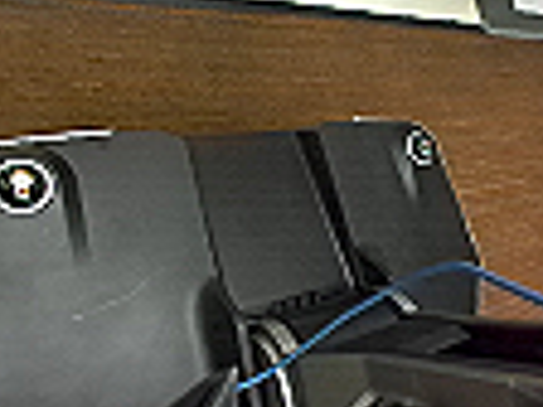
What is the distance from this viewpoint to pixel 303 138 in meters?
0.648

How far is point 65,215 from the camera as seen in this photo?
455mm

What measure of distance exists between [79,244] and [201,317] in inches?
5.59

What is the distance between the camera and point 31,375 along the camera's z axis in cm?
41.0

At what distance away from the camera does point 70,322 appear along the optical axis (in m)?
0.433

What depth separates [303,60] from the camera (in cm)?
87.4

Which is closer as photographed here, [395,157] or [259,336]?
[259,336]

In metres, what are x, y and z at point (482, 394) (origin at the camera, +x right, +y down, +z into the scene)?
(0.113, 0.103, 0.229)

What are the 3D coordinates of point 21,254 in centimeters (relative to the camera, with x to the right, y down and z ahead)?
(-23.4, 4.8, 43.2)

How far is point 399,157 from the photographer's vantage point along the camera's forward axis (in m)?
0.664

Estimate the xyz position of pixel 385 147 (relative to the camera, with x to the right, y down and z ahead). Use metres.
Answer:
(0.174, -0.085, 0.661)

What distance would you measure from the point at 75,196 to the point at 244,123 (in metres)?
0.330

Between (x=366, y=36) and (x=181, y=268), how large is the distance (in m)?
0.728

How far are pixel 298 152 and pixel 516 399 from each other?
18.69 inches

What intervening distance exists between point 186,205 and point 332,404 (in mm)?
263

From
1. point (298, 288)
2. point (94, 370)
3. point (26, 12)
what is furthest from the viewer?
point (26, 12)

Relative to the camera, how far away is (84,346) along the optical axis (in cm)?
43.2

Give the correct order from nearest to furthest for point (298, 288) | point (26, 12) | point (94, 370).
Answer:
point (94, 370)
point (298, 288)
point (26, 12)

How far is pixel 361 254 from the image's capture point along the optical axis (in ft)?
1.897

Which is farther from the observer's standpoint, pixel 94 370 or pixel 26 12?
pixel 26 12

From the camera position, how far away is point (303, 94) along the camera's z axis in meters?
0.832

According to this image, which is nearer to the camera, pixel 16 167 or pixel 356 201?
pixel 16 167

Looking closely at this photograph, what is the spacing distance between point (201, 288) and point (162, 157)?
15.7 centimetres
